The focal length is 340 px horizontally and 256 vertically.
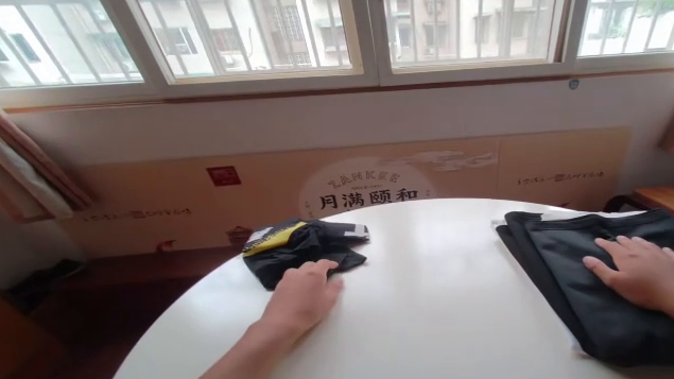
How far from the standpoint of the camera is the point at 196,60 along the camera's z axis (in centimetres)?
176.9

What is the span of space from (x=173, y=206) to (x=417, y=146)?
1059mm

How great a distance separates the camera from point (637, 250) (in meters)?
0.345

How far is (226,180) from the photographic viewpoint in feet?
5.021

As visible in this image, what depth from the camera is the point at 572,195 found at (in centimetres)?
145.4

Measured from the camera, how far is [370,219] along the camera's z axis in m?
0.703

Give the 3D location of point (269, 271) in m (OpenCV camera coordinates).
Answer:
(-0.100, 0.173, 0.547)

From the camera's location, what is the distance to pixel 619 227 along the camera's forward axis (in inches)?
16.88

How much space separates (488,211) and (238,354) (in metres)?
0.535

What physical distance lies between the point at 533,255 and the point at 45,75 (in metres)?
2.119

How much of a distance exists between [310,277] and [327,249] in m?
0.156

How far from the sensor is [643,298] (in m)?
0.281

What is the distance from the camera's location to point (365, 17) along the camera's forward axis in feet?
3.963

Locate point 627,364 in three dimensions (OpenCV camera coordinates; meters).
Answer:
(0.266, 0.216, 0.242)

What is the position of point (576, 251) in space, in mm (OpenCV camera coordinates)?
(330, 114, 401)

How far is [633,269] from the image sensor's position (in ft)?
1.001

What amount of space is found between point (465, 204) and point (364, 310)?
403mm

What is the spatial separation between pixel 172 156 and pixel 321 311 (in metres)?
1.265
